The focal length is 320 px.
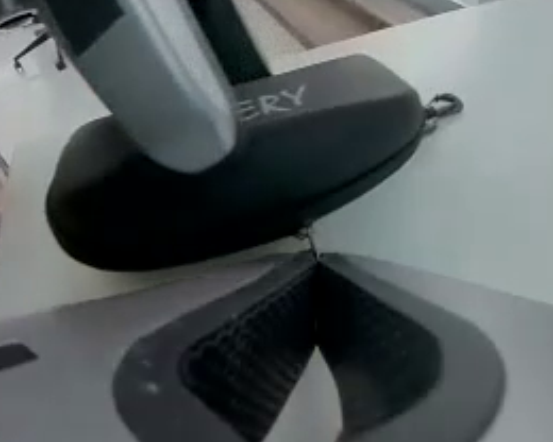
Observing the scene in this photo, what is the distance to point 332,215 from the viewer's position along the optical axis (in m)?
0.15

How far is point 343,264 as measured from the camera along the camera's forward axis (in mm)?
89

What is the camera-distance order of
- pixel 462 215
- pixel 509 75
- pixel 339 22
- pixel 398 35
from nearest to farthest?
pixel 462 215
pixel 509 75
pixel 398 35
pixel 339 22

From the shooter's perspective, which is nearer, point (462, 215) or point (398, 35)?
point (462, 215)

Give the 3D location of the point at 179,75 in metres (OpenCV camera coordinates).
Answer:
(-0.030, -0.041, 0.087)

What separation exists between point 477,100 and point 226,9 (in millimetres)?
178

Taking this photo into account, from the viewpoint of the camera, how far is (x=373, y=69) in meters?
0.13

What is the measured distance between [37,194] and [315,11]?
6.719ft

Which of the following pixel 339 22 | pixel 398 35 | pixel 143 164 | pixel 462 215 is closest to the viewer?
pixel 143 164

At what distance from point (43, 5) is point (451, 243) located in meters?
0.19

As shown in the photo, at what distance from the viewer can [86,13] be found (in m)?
0.08

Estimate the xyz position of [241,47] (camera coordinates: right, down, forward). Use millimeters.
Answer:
(-20, -85, 144)

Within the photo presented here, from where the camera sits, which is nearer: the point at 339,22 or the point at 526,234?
the point at 526,234

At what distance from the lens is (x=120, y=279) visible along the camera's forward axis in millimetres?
148

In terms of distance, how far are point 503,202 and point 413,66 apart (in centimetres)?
12.6

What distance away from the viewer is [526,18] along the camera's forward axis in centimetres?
24.3

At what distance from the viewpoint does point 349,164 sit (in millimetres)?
125

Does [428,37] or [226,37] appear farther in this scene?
[428,37]

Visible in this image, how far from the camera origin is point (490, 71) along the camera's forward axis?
0.658ft

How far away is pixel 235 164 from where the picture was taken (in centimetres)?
11.9

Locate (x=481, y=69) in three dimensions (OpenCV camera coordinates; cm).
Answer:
(16.4, -11.0, 20.2)

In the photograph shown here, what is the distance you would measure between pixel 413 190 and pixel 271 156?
8.2 centimetres

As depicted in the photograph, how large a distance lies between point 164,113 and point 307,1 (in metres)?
2.26
